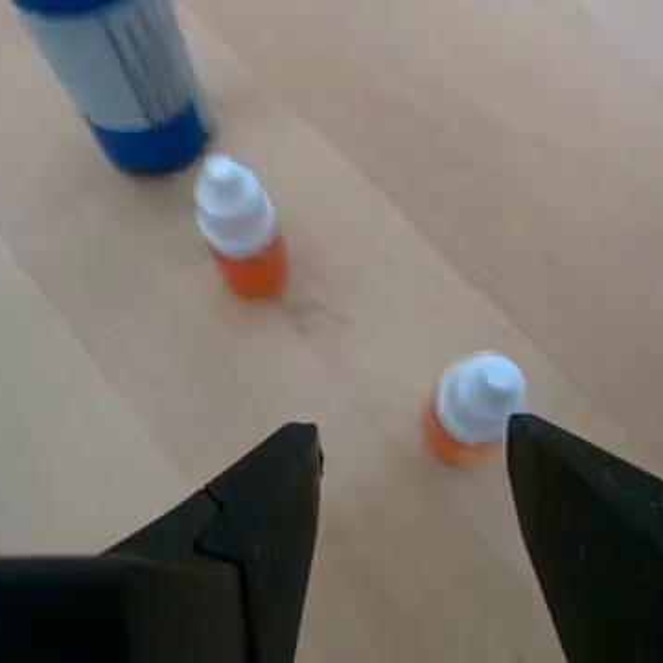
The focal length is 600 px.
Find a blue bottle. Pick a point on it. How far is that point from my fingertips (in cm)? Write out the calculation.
Where the fingertips would meet: at (415, 435), depth ≈ 10.9 cm
Blue bottle: at (126, 83), depth ≈ 15.0 cm
Forward = object depth − fingertip depth = 15.0 − 10.9 = 4.1 cm
Right of the fingertips ≈ -6.9 cm
Down from the fingertips ≈ -8.2 cm
Distance = √(forward² + right² + down²) = √(4.1² + (-6.9)² + (-8.2)²) = 11.5 cm
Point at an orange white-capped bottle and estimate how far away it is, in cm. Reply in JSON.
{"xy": [466, 409], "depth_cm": 12.2}
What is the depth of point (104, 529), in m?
0.15
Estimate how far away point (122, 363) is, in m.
0.16
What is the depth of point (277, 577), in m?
0.07
